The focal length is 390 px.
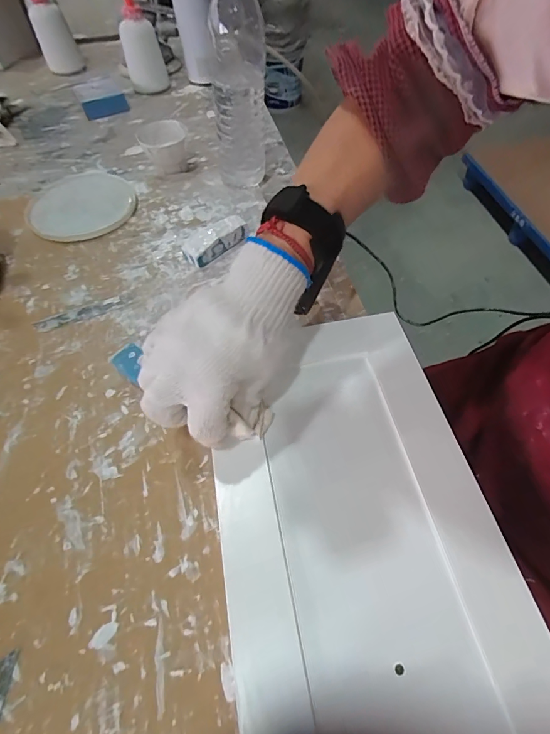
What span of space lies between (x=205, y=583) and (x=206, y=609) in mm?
14

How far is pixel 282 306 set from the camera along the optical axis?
0.249 m

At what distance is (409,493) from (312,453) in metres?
0.072

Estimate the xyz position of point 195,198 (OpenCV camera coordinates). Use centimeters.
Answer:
(-9.8, -21.0, 48.7)

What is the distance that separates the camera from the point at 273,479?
27.5 cm

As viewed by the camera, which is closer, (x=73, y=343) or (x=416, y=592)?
(x=416, y=592)

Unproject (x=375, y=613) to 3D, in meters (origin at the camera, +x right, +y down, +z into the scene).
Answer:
(0.061, 0.147, 0.231)

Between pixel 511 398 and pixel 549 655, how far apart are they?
0.176 m

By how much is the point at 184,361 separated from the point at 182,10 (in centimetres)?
74.5

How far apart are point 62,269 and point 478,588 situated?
464 mm

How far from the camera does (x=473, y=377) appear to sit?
39.2 cm

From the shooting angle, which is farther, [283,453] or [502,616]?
[283,453]

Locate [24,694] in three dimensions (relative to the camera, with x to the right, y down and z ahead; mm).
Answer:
(-140, 183, 226)

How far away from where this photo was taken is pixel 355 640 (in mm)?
224

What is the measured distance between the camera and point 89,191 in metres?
0.488

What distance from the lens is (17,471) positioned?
30.0 cm

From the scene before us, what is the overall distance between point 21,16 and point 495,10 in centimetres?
92.5

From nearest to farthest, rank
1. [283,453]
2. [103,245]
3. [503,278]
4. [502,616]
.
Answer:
[502,616] < [283,453] < [103,245] < [503,278]

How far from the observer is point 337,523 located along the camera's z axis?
0.256 meters

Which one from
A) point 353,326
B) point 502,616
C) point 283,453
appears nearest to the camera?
point 502,616

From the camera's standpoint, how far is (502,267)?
143.4 centimetres

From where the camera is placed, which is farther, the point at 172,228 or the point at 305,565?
the point at 172,228

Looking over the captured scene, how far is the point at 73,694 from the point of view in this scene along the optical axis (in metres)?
0.225
